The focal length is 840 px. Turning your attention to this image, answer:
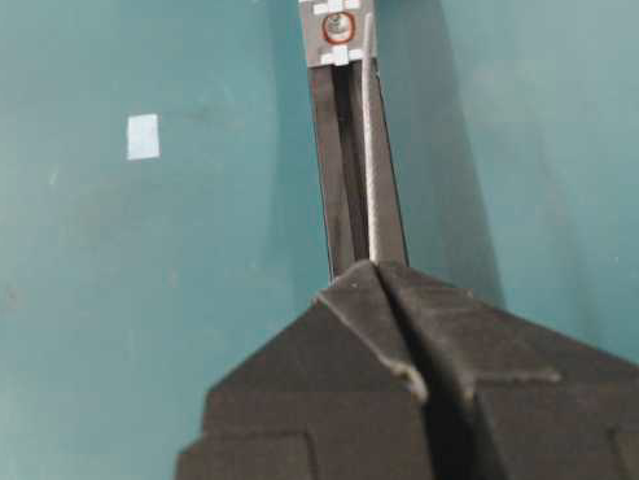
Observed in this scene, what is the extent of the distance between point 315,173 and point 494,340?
0.174 m

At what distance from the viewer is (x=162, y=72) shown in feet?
0.968

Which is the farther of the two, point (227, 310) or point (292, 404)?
point (227, 310)

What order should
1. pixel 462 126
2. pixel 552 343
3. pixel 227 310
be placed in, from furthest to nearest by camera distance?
pixel 462 126 → pixel 227 310 → pixel 552 343

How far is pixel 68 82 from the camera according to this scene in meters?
0.297

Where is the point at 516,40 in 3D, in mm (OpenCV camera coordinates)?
(66, -66, 286)

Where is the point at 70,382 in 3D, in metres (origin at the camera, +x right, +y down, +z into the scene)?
(-0.073, 0.042, 0.244)

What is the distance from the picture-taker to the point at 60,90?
29.6cm

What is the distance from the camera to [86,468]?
9.09 inches

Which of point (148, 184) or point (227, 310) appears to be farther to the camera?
point (148, 184)

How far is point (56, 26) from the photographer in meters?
0.311

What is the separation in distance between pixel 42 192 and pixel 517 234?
0.502 ft

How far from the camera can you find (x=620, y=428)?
0.264 feet

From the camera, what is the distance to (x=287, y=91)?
28.6cm

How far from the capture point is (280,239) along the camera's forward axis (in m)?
0.259

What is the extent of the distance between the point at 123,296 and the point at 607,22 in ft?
0.596

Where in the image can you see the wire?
(367, 156)
